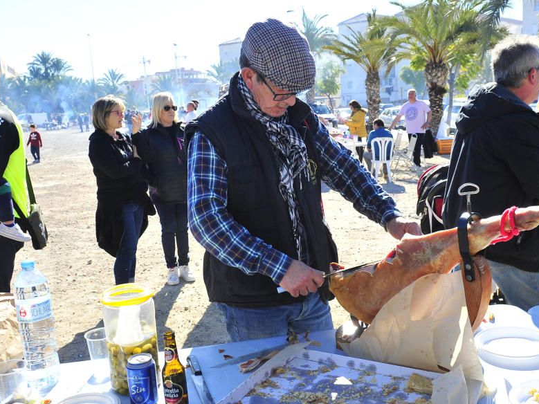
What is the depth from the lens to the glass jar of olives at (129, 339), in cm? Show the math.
Edges: (116, 285), (127, 394)
True size across the line of sight ≈ 36.9 cm
Size in pixels = √((127 - 116)² + (394 - 285)²) = 110 px
Focal length ≈ 540 px
Depth = focal length · true size / size in pixels = 540 · 36.9 / 110 = 181.1 cm
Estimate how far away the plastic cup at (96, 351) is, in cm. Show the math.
Edges: (93, 328), (101, 382)
True size across the line of sight ≈ 21.4 cm
Size in pixels = √((101 - 93)² + (382 - 328)²) = 55 px
Depth = focal length · true size / size in pixels = 540 · 21.4 / 55 = 210.1 cm
